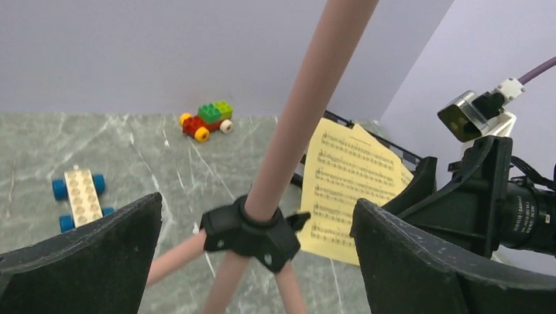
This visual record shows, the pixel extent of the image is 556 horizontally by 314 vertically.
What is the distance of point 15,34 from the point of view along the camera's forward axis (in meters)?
0.47

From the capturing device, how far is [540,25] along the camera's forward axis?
656 millimetres

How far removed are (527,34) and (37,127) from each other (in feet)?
3.01

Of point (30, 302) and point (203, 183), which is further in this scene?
point (203, 183)

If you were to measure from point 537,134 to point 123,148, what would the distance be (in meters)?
0.78

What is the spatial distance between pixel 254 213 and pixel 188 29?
0.48 m

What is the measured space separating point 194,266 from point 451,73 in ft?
2.39

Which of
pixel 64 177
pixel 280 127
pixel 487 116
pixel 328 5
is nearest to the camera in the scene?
pixel 328 5

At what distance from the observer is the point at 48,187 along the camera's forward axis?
17.57 inches

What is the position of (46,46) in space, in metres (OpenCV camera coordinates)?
(-0.353, -0.169, 0.499)

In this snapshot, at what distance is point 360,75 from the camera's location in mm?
838

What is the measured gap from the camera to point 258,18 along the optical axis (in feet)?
2.04

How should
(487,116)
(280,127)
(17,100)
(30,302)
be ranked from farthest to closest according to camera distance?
(17,100) → (487,116) → (280,127) → (30,302)

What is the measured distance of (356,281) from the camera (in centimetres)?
50.6

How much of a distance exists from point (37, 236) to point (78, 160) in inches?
5.58

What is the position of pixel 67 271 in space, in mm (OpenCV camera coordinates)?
(-51, 28, 79)

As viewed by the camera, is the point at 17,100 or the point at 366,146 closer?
the point at 17,100

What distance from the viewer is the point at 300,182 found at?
0.62 metres

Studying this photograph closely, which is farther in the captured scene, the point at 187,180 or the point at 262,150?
the point at 262,150

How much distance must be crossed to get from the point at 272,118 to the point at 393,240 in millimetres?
699

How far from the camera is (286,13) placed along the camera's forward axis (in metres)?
0.64

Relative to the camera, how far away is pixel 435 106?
843 mm

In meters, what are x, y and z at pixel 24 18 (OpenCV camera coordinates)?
(-0.362, -0.197, 0.467)
